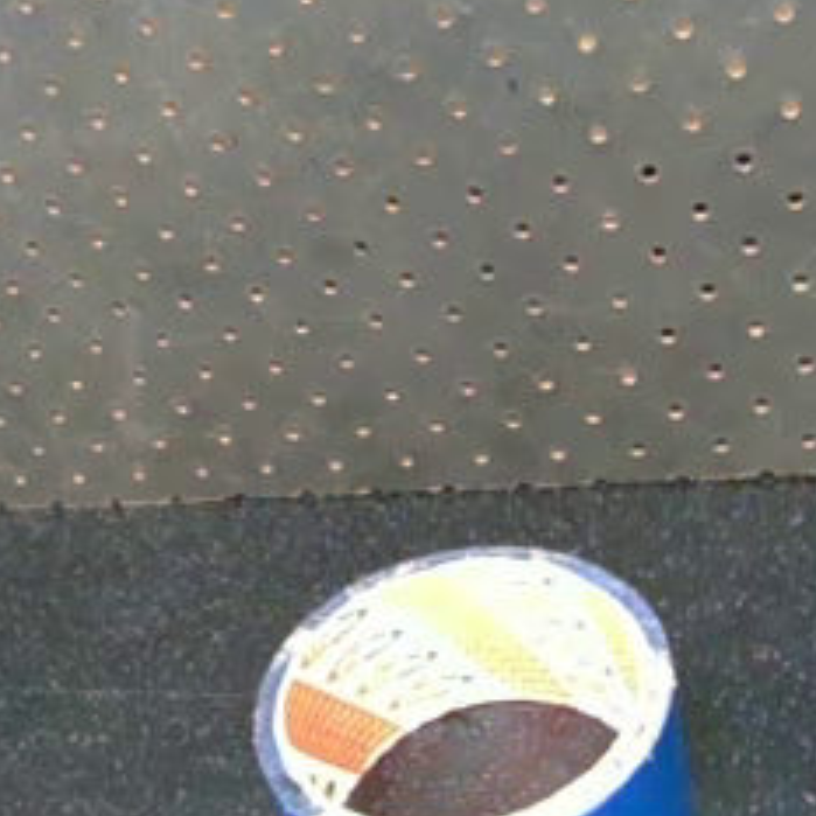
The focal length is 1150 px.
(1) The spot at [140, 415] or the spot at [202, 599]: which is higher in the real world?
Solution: The spot at [140, 415]
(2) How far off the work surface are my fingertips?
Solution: 0.157m
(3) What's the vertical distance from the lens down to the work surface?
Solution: 0.231m
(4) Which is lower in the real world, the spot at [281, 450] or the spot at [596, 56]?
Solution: The spot at [281, 450]
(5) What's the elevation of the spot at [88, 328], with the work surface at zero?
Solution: 0.072m
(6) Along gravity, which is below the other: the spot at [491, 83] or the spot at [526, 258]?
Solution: The spot at [526, 258]
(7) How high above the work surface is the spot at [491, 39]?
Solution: 0.147m
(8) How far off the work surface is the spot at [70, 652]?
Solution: 0.000m
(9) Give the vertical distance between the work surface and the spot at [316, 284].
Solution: 0.079m
